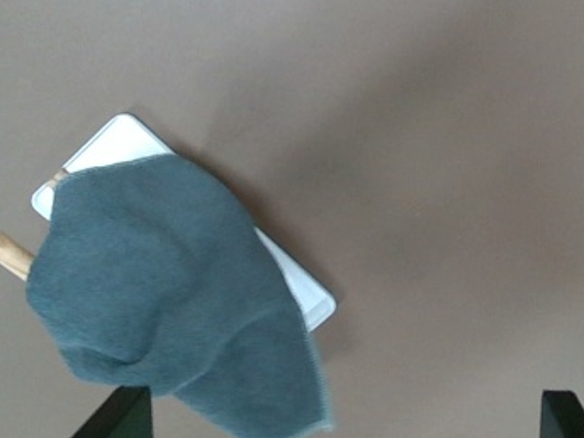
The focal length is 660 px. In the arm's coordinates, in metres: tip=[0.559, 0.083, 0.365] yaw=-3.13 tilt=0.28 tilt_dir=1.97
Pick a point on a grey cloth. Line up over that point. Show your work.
Grey cloth: pixel (158, 291)
Where the gripper would land: (323, 73)
Offset right in the image ≈ -0.113 m
Offset up in the image ≈ -0.107 m
Image right, in the arm's axes = (cos(yaw), sin(yaw)) = (cos(-3.13), sin(-3.13)) = (-1.000, -0.012)
Image up, in the arm's axes = (-sin(yaw), cos(yaw)) = (0.012, -1.000)
Move = offset right · image right + offset up · image up = -0.113 · (-1.000, -0.012) + (-0.107) · (0.012, -1.000) = (0.112, 0.108) m
New position = tip + move = (0.559, 0.083) + (0.112, 0.108) = (0.671, 0.191) m
Length of the move = √(0.112² + 0.108²) = 0.156 m
Lined up already (within 0.02 m)? 0.156 ≥ 0.02, so no
